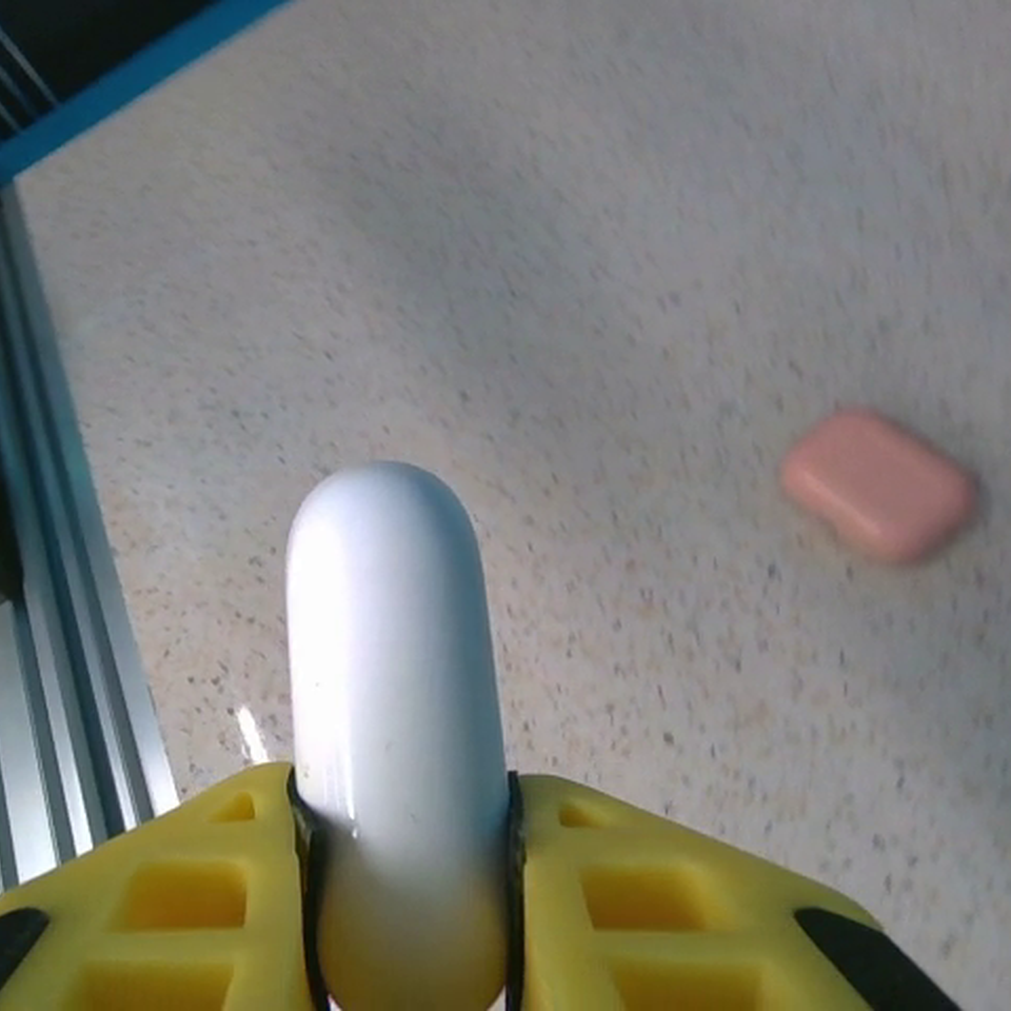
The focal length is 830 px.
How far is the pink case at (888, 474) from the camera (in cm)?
30.3
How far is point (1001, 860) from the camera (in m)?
0.25
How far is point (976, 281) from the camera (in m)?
0.33
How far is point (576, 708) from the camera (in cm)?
31.1
